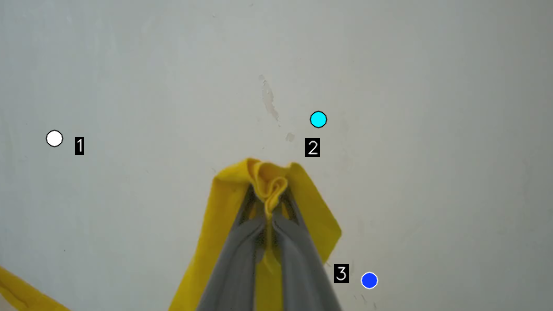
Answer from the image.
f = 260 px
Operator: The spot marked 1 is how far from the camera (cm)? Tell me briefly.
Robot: I'd say 73.9 cm.
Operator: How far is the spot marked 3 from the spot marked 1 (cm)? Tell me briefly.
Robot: 90.9 cm or so.
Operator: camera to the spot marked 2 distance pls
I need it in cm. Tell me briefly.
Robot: The camera is 43.2 cm from the spot marked 2.
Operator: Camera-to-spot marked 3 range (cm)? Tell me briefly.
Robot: 42.5 cm or so.
